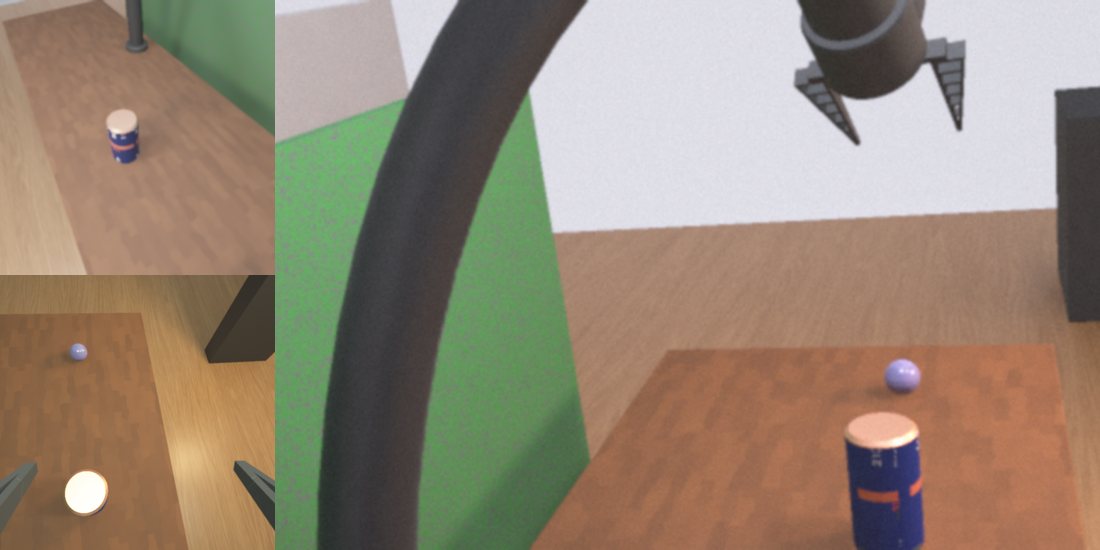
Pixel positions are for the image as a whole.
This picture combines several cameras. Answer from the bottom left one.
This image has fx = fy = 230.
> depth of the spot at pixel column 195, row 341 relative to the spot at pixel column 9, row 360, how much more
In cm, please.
133.7 cm
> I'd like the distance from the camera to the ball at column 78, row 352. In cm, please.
53.4 cm
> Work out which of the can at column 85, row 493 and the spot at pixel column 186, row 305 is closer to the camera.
The can at column 85, row 493
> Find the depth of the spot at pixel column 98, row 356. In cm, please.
58.3 cm
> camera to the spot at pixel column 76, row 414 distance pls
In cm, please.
51.1 cm
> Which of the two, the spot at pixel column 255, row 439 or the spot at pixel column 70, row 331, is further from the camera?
The spot at pixel column 255, row 439
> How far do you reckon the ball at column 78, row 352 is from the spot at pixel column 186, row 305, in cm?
181.0 cm
